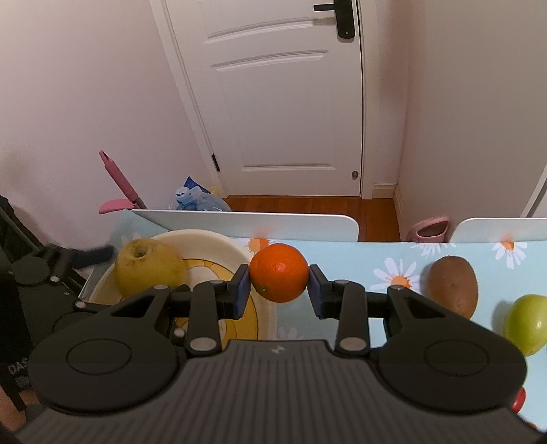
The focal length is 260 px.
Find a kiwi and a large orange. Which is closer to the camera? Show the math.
Kiwi: pixel (453, 287), depth ~ 16.7 cm
Large orange: pixel (278, 270), depth ~ 12.5 cm
Depths: 12.5 < 16.7
Closer: large orange
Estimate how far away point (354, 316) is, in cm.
7.2
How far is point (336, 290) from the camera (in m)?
0.102
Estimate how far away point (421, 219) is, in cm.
84.8
